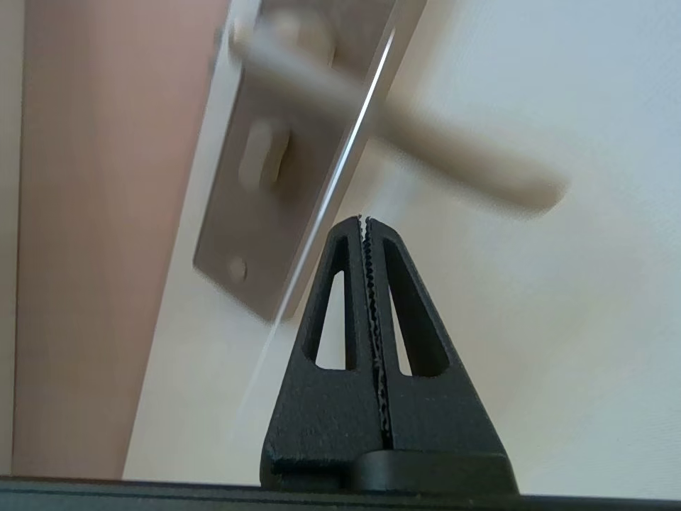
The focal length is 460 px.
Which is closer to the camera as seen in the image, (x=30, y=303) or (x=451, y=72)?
(x=451, y=72)

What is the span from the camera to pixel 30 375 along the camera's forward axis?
664 mm

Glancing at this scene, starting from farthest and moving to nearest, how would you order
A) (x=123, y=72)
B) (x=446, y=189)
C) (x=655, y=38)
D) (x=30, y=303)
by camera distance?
(x=30, y=303)
(x=123, y=72)
(x=446, y=189)
(x=655, y=38)

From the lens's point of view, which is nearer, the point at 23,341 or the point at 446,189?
the point at 446,189

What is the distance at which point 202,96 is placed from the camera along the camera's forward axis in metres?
0.330

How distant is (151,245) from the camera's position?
0.416 meters

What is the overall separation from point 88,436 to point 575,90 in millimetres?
686

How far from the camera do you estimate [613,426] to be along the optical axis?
20.1 centimetres

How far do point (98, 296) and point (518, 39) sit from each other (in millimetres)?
481

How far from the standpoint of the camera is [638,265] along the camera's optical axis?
18.0cm

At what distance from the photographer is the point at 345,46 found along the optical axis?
17.7 cm

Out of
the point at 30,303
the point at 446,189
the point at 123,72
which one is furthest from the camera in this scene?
the point at 30,303

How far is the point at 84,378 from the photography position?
565 millimetres

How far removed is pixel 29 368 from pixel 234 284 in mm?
597

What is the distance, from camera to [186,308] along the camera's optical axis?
340 millimetres

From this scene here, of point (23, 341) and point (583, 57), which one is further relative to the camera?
point (23, 341)

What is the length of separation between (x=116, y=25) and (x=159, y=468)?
1.348 ft

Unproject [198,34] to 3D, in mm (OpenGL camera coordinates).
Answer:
(-100, 156, -316)

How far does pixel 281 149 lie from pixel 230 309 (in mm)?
145

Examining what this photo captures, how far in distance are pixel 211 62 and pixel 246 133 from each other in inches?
5.26

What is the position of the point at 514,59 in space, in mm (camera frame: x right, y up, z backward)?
(69, 78, -183)

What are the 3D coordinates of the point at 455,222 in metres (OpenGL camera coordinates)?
(0.052, 0.015, -0.212)

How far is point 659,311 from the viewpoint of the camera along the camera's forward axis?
0.181m
